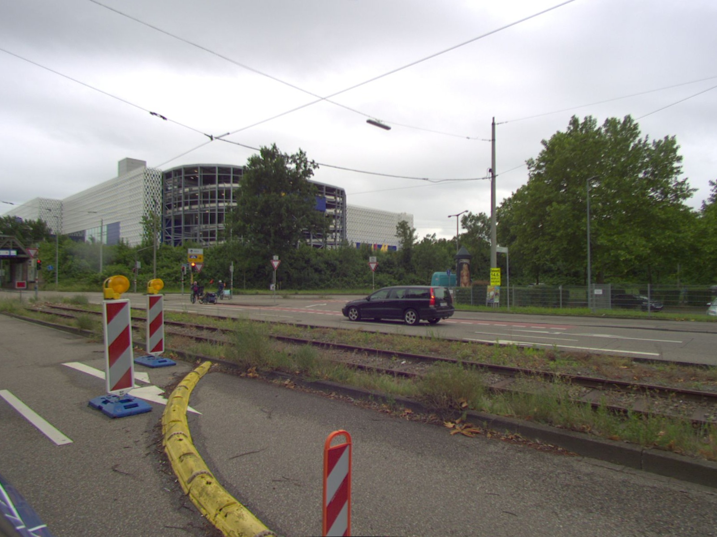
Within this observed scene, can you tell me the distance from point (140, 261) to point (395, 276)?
132ft

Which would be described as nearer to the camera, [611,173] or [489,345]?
[489,345]

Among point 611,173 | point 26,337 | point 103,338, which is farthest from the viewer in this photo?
point 611,173

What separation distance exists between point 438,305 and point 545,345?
472cm

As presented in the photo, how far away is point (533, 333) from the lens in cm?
1412

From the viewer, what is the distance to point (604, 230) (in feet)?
113

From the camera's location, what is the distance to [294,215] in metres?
71.0

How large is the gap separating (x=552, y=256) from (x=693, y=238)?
10.5 metres

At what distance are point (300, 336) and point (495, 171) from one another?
53.2 ft

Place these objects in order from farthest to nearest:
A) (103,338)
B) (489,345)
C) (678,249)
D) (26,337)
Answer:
1. (678,249)
2. (26,337)
3. (103,338)
4. (489,345)

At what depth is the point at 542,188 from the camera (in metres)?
36.4

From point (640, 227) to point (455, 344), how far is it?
35.6 metres

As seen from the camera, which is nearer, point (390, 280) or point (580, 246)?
point (580, 246)

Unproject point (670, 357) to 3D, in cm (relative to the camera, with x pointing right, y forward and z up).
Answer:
(660, 951, -184)

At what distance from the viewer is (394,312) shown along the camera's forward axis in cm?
1679

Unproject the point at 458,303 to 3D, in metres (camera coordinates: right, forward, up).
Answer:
(3.52, 15.74, -1.19)

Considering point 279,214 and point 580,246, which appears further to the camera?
point 279,214

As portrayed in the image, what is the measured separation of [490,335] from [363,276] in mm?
61312

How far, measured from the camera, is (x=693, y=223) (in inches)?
1434

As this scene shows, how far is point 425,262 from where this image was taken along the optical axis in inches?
2731

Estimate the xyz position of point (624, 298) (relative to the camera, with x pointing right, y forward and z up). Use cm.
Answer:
(1106, 1865, -120)

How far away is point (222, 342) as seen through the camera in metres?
11.0

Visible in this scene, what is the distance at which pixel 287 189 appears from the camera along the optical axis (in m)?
66.0
